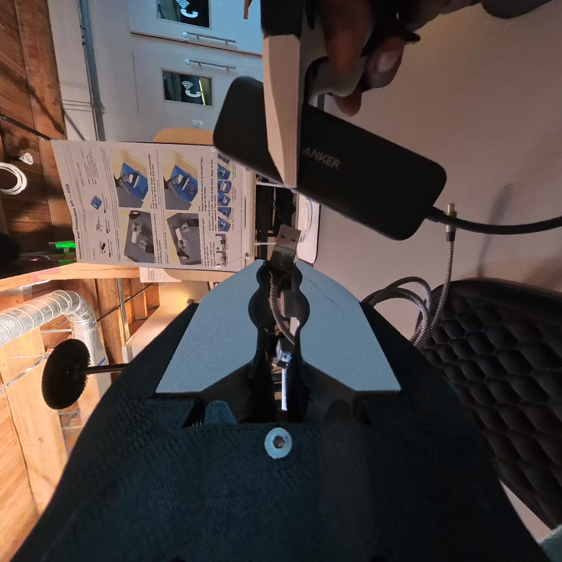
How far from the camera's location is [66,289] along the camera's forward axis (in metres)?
3.44

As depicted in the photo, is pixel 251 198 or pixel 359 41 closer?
pixel 359 41

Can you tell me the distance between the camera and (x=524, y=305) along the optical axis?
0.15 metres

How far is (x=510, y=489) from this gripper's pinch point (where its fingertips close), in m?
0.21

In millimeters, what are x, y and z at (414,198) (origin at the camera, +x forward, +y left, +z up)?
(116, -65, 41)

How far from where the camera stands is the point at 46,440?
2.87 m

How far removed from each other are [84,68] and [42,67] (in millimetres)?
698

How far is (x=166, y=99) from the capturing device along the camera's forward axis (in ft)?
13.10

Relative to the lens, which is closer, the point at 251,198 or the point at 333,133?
the point at 333,133

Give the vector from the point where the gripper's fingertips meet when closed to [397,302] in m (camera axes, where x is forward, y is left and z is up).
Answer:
(0.142, -0.142, -0.036)

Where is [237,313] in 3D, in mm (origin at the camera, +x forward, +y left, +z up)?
(89, 16, -12)

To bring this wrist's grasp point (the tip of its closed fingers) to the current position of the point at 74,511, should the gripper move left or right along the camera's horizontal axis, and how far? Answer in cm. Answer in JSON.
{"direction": "left", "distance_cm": 3.7}

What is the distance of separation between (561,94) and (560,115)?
0.039 feet

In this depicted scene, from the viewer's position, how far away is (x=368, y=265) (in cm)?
34.5

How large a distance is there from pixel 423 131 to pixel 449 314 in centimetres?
19.0

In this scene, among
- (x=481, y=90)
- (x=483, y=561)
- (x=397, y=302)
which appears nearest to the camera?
(x=483, y=561)

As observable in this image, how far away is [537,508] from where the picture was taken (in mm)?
139

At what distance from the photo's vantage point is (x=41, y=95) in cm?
313.3

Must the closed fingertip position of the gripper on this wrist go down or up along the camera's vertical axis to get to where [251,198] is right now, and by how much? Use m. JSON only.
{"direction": "up", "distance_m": 0.178}

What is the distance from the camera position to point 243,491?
0.140 ft

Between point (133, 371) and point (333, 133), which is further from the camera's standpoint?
point (333, 133)

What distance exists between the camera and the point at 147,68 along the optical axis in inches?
151.29

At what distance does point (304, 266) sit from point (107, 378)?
4.20 meters

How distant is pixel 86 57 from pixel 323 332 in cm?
542.4

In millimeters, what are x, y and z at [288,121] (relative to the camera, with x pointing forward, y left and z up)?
(104, -3, 70)

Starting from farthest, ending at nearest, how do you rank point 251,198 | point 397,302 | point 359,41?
point 251,198 > point 397,302 > point 359,41

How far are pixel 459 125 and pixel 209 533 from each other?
0.976ft
